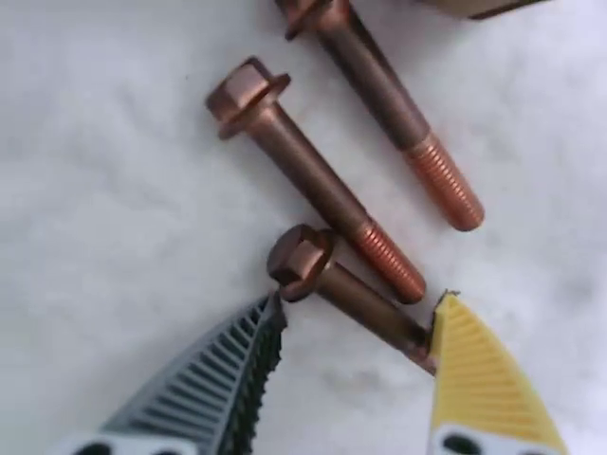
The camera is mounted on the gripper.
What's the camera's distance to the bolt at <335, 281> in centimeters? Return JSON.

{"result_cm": 10.5}

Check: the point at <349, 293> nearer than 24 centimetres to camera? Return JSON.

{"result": true}

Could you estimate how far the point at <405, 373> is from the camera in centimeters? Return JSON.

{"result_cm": 12.7}

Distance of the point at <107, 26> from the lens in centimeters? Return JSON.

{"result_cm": 9.7}

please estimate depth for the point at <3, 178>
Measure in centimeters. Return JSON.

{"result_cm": 10.1}

